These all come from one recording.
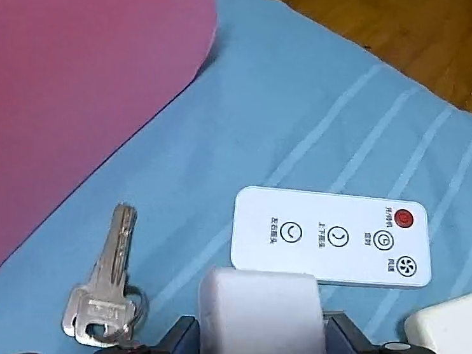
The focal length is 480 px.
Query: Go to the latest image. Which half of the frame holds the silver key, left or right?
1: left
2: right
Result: 1: left
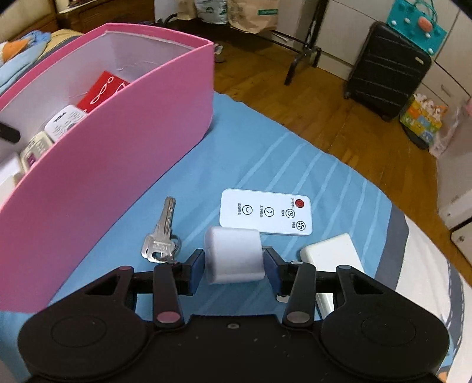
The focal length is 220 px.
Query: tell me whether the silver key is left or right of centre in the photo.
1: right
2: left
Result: 2: left
